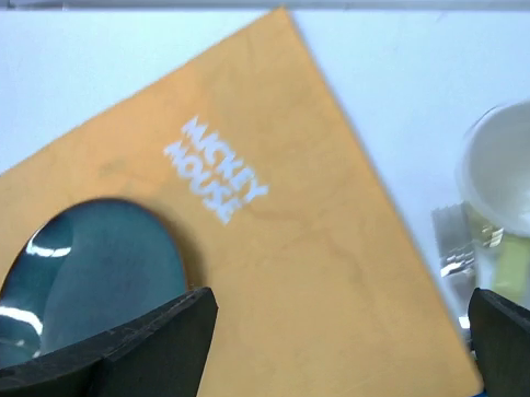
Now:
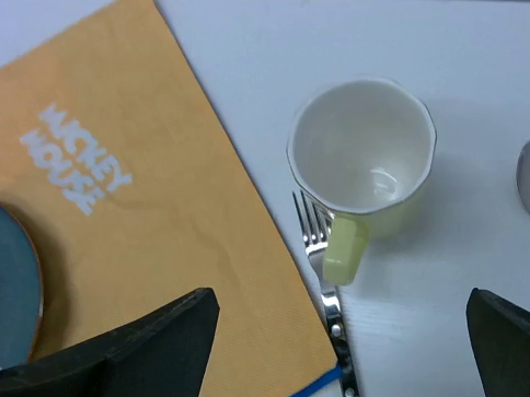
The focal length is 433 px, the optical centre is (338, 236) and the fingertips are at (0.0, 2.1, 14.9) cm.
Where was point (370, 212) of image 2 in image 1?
out of view
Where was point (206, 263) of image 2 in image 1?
[340, 276]
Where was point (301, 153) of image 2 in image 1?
[480, 172]
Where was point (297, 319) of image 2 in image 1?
[435, 340]
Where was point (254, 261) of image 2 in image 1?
[389, 279]
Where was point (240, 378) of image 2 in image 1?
[373, 396]
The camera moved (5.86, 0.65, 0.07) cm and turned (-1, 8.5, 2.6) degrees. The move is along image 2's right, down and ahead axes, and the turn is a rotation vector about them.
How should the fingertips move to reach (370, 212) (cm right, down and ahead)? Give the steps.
Same point in image 1: out of view, so can't triangulate
Estimated depth ~ 23.4 cm
Right of the camera = (x - centre x) * depth / focal length = (370 - 338) * 23.4 / 433 = 1.7 cm
Down from the camera = (y - centre y) * depth / focal length = (212 - 236) * 23.4 / 433 = -1.3 cm
Offset = (right, down, depth) - fingertips = (1.7, -1.3, 23.4) - (0.0, 2.1, 14.9) = (1.7, -3.4, 8.5) cm
If I closed now, would that point be between the fingertips? no
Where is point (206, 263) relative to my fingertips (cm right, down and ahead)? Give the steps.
Same point in image 1: (340, 276)
Lens distortion: small
Without the rotation = (340, 276) rotated by (1, -8.5, -2.6) degrees = (277, 270)
Disparity in x = 277 - 206 = 71 px
Pixels from centre = 277 - 338 = -61 px
Depth = (focal length * move right - pixels from centre * move ahead) / disparity = (433 * 5.86 - (-61) * 0.07) / 71 = (2537.38 - (-4.27)) / 71 = 2541.65 / 71 = 35.8 cm
Right of the camera = (x - centre x) * depth / focal length = (206 - 338) * 35.8 / 433 = -10.9 cm
Down from the camera = (y - centre y) * depth / focal length = (263 - 236) * 35.8 / 433 = 2.2 cm
Offset = (right, down, depth) - fingertips = (-10.9, 2.2, 35.8) - (0.0, 2.1, 14.9) = (-10.9, 0.1, 20.9) cm
If I closed now, would that point be between the fingertips? no
